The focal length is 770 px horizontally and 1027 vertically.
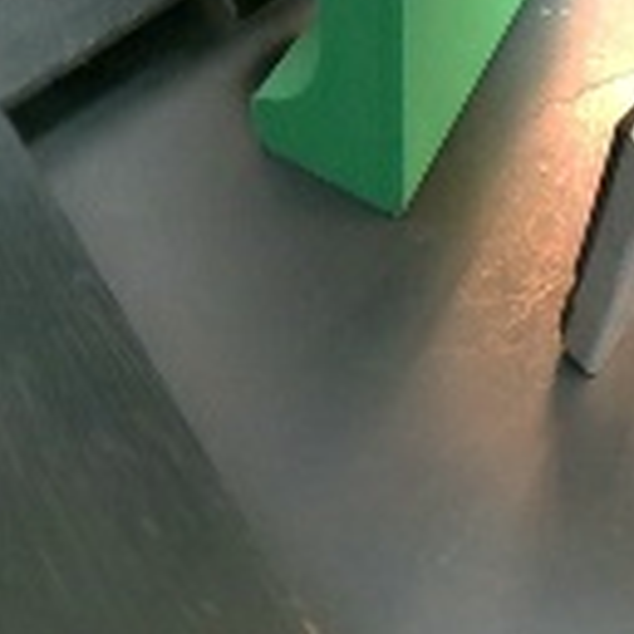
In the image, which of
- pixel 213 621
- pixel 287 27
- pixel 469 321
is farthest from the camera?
pixel 287 27

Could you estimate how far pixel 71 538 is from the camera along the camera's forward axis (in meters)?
0.087

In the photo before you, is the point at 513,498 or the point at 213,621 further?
the point at 513,498

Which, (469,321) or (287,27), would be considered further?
(287,27)

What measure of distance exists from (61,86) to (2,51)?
0.019m

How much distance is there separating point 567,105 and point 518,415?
5.9 centimetres

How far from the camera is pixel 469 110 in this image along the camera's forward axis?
15.9 centimetres

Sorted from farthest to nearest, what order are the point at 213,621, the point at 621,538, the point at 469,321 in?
the point at 469,321
the point at 621,538
the point at 213,621

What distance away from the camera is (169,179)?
15.7 centimetres

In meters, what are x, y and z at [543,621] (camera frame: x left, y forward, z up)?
(-0.032, 0.108, -0.032)

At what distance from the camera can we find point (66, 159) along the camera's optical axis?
6.42 inches

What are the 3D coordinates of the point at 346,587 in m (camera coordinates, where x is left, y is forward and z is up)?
(-0.004, 0.114, -0.030)

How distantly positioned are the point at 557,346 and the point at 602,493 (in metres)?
0.021

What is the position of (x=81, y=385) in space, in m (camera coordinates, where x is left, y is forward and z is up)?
(0.032, 0.108, -0.007)

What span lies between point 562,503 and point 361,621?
3.3 cm

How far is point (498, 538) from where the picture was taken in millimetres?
115

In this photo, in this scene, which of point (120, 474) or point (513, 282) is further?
point (513, 282)

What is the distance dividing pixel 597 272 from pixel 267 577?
0.198ft

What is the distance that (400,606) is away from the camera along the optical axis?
0.366ft

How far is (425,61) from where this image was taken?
5.26 inches

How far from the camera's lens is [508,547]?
11.4cm

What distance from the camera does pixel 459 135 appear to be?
0.511 feet
